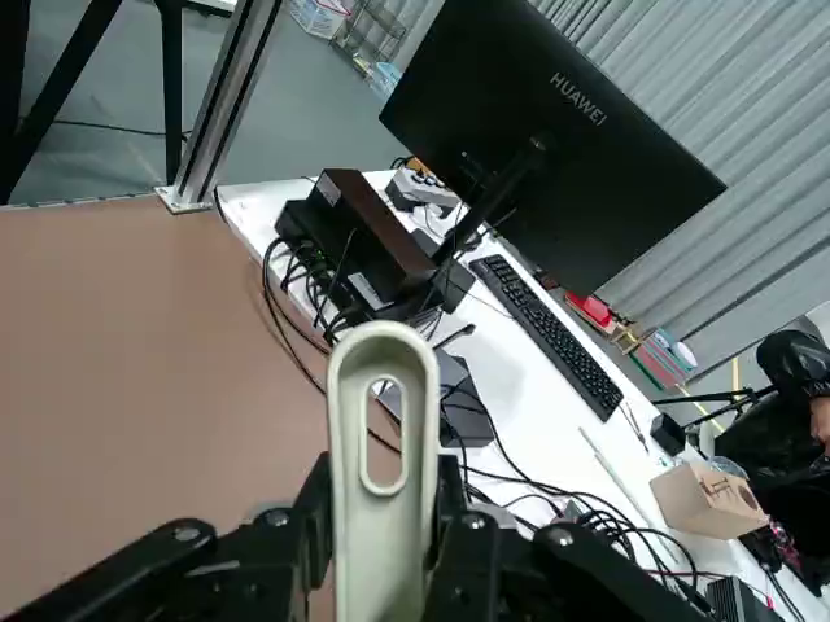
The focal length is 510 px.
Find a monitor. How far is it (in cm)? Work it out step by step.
Position in the image: (494, 80)
Endpoints: (421, 46), (642, 252)
Size in the image = √((642 - 421)² + (252 - 46)²) = 302 px
True size ≈ 51.8 cm
Distance from the camera = focal length · true size / size in the image = 510 · 51.8 / 302 = 87.5 cm
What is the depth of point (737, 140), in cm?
272.9
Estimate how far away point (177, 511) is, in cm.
47.3
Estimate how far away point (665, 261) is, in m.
3.09
